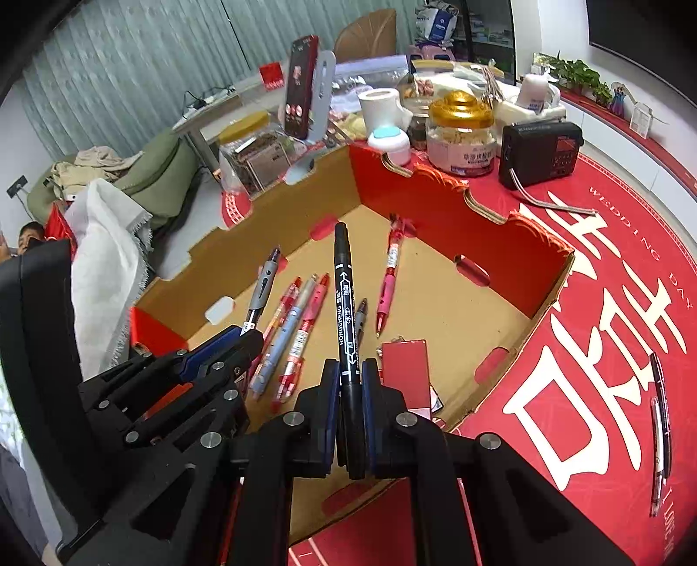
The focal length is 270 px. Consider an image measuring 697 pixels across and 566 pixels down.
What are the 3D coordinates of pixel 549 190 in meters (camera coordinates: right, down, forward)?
(0.279, -0.151, 0.280)

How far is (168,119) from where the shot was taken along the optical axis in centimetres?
133.9

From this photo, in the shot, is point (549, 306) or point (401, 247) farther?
point (401, 247)

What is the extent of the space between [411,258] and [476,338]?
10.4cm

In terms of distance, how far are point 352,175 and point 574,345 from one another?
0.969 ft

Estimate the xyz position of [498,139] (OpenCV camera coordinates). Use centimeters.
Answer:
(19.9, -21.5, 27.8)

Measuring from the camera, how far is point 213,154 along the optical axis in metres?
1.048

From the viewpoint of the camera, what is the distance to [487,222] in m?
0.181

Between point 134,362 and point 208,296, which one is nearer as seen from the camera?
point 134,362

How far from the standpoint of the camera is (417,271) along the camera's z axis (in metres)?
0.255

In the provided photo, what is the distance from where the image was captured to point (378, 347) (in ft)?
0.719

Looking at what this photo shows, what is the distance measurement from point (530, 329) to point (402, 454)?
0.123 metres

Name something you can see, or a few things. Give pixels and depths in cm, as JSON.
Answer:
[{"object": "stand", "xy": [322, 104], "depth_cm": 27.3}, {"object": "pink pen", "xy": [388, 283], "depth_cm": 24.4}, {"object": "paper roll", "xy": [381, 107], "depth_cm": 32.6}, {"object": "black radio", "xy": [540, 153], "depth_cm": 24.6}, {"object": "gold-lidded jar", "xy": [462, 135], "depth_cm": 27.6}, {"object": "black marker", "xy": [346, 314], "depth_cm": 13.5}]

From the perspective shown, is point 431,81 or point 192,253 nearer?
point 192,253

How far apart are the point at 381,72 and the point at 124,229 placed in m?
1.080

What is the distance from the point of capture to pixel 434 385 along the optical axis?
0.643 ft

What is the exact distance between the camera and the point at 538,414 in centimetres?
16.0

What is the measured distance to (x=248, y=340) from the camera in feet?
0.539
